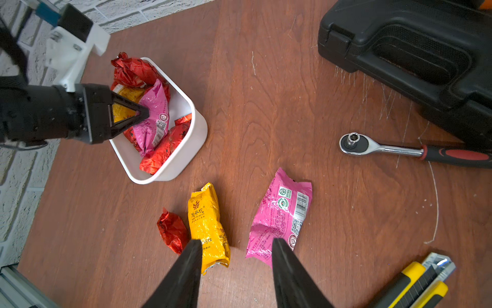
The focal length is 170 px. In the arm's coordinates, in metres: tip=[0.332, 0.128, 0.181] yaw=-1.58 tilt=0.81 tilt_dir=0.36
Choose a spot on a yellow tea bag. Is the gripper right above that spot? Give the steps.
Yellow tea bag: at (204, 216)
Going straight down, the gripper lands at: (279, 224)
Gap right in the image ~ -0.108 m
Gap up in the image ~ 0.007 m
Image right, in the arm's axes = (cos(yaw), sin(yaw)) = (cos(-1.58), sin(-1.58)) = (-0.009, -1.000)
Image up, in the arm's axes = (-sin(yaw), cos(yaw)) = (1.000, -0.009)
Move = gap right * image right + gap up * image up = -0.108 * (-0.009, -1.000) + 0.007 * (1.000, -0.009) = (0.008, 0.108) m
New position = tip + move = (0.332, 0.128) + (0.008, 0.108) = (0.340, 0.236) m
Distance to move = sqrt(0.008**2 + 0.108**2) = 0.108 m
Lined up (within 0.02 m)? 0.108 >= 0.02, so no
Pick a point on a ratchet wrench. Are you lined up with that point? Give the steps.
Ratchet wrench: at (356, 143)
Going straight down, the gripper lands at: (279, 224)
Gap right in the image ~ 0.100 m
Gap up in the image ~ 0.093 m
Image right, in the arm's axes = (cos(yaw), sin(yaw)) = (cos(-1.58), sin(-1.58)) = (-0.009, -1.000)
Image up, in the arm's axes = (-sin(yaw), cos(yaw)) = (1.000, -0.009)
Move = gap right * image right + gap up * image up = 0.100 * (-0.009, -1.000) + 0.093 * (1.000, -0.009) = (0.092, -0.101) m
New position = tip + move = (0.332, 0.128) + (0.092, -0.101) = (0.424, 0.027) m
Distance to move = sqrt(0.092**2 + (-0.101)**2) = 0.137 m
Lined up (within 0.02 m)? 0.137 >= 0.02, so no
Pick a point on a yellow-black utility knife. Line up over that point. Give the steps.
Yellow-black utility knife: at (417, 289)
Going straight down, the gripper lands at: (279, 224)
Gap right in the image ~ 0.133 m
Gap up in the image ~ -0.052 m
Image right, in the arm's axes = (cos(yaw), sin(yaw)) = (cos(-1.58), sin(-1.58)) = (-0.009, -1.000)
Image up, in the arm's axes = (-sin(yaw), cos(yaw)) = (1.000, -0.009)
Move = gap right * image right + gap up * image up = 0.133 * (-0.009, -1.000) + (-0.052) * (1.000, -0.009) = (-0.053, -0.133) m
New position = tip + move = (0.332, 0.128) + (-0.053, -0.133) = (0.279, -0.005) m
Distance to move = sqrt((-0.053)**2 + (-0.133)**2) = 0.143 m
Lined up before moving (within 0.02 m)? 0.143 >= 0.02, so no
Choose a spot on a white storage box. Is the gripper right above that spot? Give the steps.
White storage box: at (182, 107)
Going straight down, the gripper lands at: (279, 224)
Gap right in the image ~ -0.195 m
Gap up in the image ~ 0.207 m
Image right, in the arm's axes = (cos(yaw), sin(yaw)) = (cos(-1.58), sin(-1.58)) = (-0.009, -1.000)
Image up, in the arm's axes = (-sin(yaw), cos(yaw)) = (1.000, -0.009)
Move = gap right * image right + gap up * image up = -0.195 * (-0.009, -1.000) + 0.207 * (1.000, -0.009) = (0.209, 0.193) m
New position = tip + move = (0.332, 0.128) + (0.209, 0.193) = (0.541, 0.321) m
Distance to move = sqrt(0.209**2 + 0.193**2) = 0.284 m
Lined up (within 0.02 m)? 0.284 >= 0.02, so no
